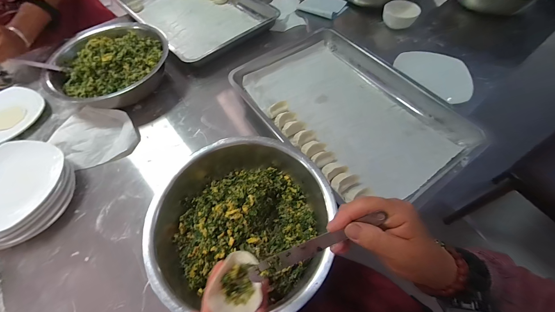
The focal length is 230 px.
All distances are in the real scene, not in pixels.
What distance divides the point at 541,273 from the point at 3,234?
6.346 feet

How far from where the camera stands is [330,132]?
53.9cm

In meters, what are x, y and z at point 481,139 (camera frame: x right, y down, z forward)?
(0.412, -0.033, 0.471)

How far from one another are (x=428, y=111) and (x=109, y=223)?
0.714 m

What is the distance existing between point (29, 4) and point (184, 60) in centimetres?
47.9

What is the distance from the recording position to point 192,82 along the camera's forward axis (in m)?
0.641

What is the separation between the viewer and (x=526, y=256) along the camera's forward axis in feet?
3.629

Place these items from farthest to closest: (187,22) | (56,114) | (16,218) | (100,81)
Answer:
(187,22) > (56,114) > (100,81) > (16,218)

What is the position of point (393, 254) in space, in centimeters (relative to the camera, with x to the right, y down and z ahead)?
(10.1, 8.5, 20.4)

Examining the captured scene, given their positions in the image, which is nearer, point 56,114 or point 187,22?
point 56,114

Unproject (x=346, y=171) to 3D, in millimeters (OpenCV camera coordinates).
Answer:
(135, 30, 453)

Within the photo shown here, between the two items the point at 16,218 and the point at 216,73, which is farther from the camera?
the point at 216,73

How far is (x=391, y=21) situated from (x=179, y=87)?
2.170 ft

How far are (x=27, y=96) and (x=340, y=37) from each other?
0.848 m

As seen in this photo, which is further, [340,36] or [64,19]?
[64,19]

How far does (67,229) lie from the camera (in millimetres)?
443

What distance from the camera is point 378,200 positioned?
216 millimetres

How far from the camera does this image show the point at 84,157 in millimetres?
504

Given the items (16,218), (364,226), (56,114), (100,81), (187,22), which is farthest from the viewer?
(187,22)

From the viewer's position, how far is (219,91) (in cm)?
61.1

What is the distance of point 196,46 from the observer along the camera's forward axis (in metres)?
0.711

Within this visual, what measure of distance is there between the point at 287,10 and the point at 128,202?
75.1cm

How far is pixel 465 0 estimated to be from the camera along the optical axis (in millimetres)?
801
